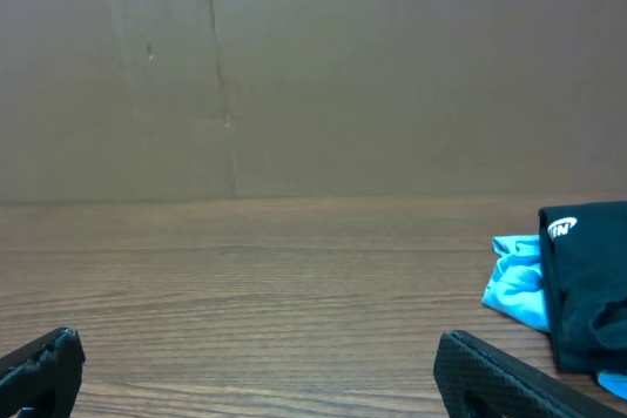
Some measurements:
How far does the hand have to reach forward to get level with the black garment at <588, 230>? Roughly is fine. Answer: Around 22 cm.
How far is the white logo at <560, 228> displaced sideways from the gripper fingers? Roughly is fine. Answer: Right by 28 cm.
Quick one: lateral offset from the jaws to the black garment at <588, 230>? Roughly is fine. Answer: Right by 29 cm.
What's the approach-axis offset to the white logo at <560, 228> from the fingertips? Roughly is fine. Answer: Around 24 cm.
